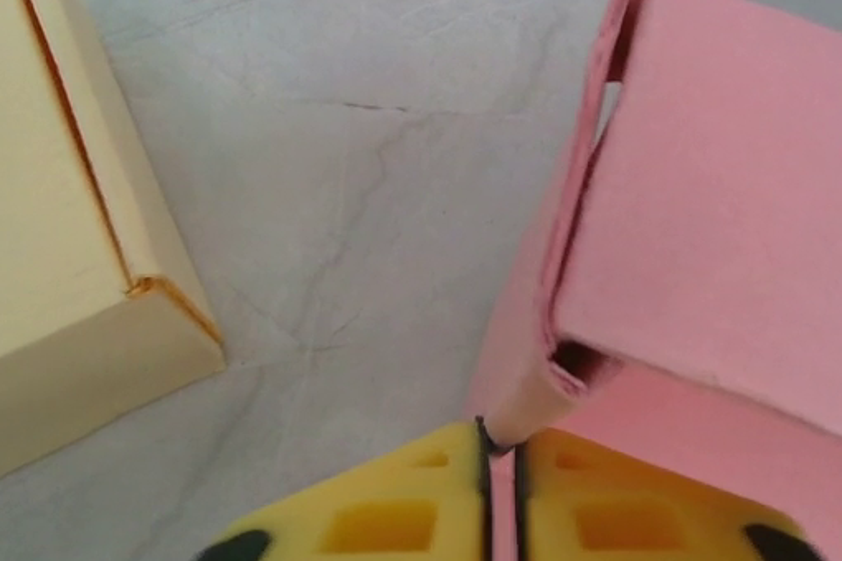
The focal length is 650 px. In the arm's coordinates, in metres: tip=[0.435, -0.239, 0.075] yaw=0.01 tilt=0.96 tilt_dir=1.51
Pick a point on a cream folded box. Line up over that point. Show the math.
Cream folded box: at (63, 231)
Spot straight below the gripper: (504, 461)
Offset right in the image ~ -0.078 m
Offset up in the image ~ 0.040 m
Image right, in the arm's axes = (cos(yaw), sin(yaw)) = (cos(0.01), sin(0.01)) = (1.000, 0.010)
Image up, in the arm's axes = (-sin(yaw), cos(yaw)) = (-0.010, 1.000)
Move = offset right * image right + offset up * image up = -0.078 * (1.000, 0.010) + 0.040 * (-0.010, 1.000) = (-0.078, 0.039) m
Goal = tip + move = (0.435, -0.239) + (-0.078, 0.039) = (0.357, -0.200) m
Distance to move = sqrt((-0.078)**2 + 0.039**2) = 0.087 m
Lined up before moving (within 0.02 m)? 0.087 >= 0.02, so no
